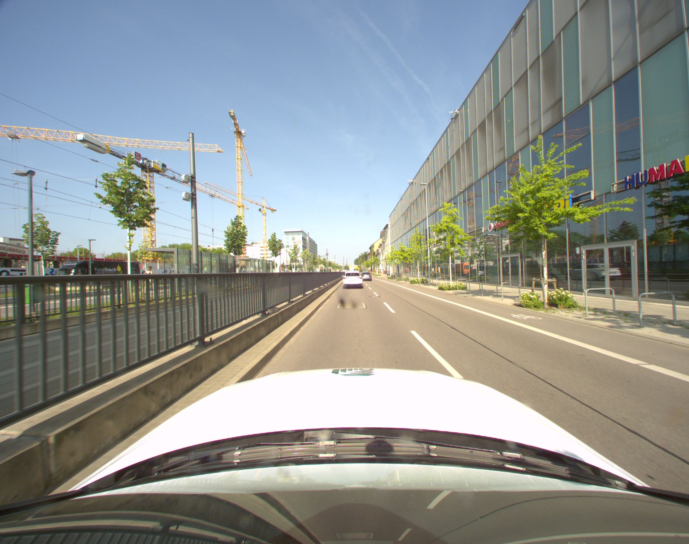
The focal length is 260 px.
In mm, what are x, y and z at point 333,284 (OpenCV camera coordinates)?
(-1491, 1262, 23922)

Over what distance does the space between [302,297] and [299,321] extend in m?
2.74

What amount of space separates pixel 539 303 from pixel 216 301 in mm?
11446

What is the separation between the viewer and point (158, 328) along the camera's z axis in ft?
9.41

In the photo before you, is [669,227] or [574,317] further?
[669,227]

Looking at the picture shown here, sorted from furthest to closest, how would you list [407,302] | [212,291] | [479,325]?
[407,302] → [479,325] → [212,291]

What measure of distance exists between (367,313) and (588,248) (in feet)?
37.6

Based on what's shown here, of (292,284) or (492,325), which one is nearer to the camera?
(492,325)

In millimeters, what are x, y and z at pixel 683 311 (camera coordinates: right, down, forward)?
(10041, 1232, 7740)

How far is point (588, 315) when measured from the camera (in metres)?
8.00

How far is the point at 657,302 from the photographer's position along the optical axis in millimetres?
9451

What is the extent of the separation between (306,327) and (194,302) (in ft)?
12.4

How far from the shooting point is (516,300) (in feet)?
38.9

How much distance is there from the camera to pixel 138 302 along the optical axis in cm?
262

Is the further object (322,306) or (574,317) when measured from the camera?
(322,306)

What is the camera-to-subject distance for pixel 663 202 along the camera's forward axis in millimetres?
11903

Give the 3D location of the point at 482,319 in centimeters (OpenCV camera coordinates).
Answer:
(405, 149, 786)

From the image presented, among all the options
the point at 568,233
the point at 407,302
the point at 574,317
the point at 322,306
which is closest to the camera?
the point at 574,317

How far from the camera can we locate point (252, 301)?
5472mm

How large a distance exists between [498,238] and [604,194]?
8552mm

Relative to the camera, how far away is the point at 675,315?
738 cm

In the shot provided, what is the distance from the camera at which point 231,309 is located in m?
4.55

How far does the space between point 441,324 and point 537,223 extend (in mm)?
6619
